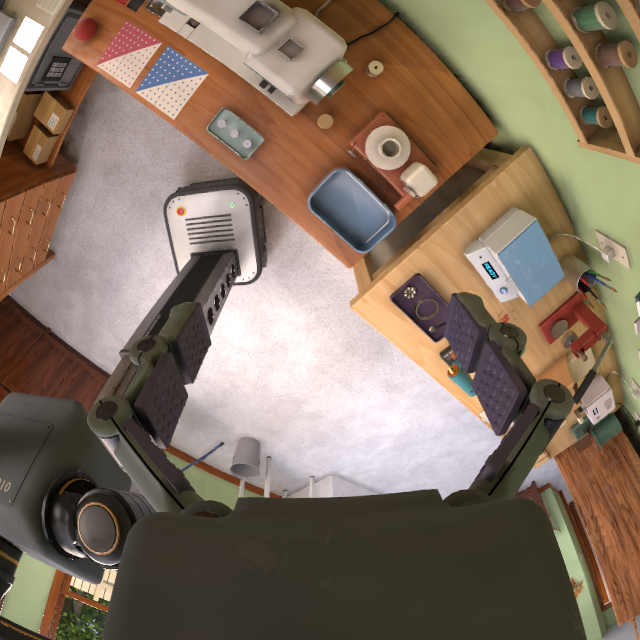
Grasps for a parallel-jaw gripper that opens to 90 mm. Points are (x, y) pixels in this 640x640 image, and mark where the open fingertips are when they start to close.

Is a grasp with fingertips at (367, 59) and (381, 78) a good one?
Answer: Yes

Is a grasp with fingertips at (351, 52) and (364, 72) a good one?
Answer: No

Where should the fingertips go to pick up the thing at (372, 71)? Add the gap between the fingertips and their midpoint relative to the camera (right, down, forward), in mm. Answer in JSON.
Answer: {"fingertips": [[364, 62], [382, 77]], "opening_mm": 52, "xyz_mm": [118, -551, 573]}

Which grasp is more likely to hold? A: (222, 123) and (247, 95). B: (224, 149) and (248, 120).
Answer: B

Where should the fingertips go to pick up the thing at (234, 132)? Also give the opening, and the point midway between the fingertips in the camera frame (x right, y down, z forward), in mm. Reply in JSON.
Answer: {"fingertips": [[223, 147], [247, 120]], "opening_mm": 87, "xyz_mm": [-196, -432, 663]}

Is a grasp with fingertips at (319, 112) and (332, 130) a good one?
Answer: Yes

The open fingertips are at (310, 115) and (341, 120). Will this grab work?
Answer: Yes

